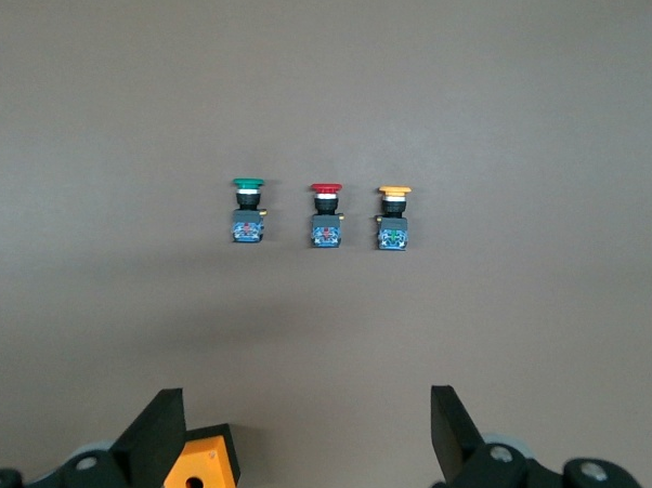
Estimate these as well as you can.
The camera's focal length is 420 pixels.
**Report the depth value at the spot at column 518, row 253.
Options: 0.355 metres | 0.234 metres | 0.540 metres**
0.540 metres

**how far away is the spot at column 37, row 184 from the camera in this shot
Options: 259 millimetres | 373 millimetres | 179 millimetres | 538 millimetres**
538 millimetres

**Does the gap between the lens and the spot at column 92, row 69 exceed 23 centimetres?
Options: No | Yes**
Yes

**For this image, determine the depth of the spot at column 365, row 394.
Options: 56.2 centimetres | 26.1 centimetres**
56.2 centimetres

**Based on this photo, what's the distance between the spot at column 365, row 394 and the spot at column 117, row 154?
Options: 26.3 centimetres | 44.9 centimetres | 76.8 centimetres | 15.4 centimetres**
44.9 centimetres

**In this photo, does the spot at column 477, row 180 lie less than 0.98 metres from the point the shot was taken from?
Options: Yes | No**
Yes

